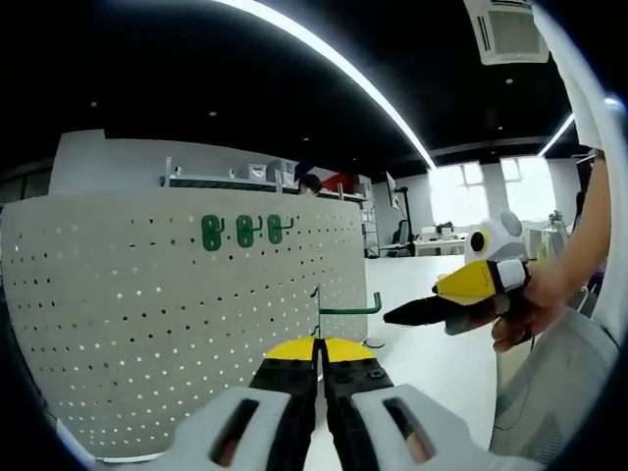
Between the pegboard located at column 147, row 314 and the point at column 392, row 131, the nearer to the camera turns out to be the pegboard located at column 147, row 314.
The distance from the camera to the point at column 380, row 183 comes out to 5.4 m.
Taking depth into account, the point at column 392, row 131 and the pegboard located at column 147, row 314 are 4.2 m apart.
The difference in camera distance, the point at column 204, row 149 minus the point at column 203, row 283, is 2.3 m.
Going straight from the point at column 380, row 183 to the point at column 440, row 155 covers 1.9 m.
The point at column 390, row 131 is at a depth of 3.4 m.
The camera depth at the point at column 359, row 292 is 0.5 m.
